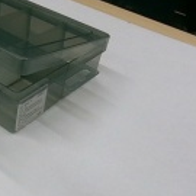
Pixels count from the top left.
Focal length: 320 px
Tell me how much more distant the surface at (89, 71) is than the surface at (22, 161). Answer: Roughly 5.5 centimetres.
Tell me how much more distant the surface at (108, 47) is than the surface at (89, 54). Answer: Roughly 10.8 centimetres.
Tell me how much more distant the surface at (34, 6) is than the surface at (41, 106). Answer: Roughly 8.5 centimetres.
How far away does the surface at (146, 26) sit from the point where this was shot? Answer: Roughly 52.7 centimetres.
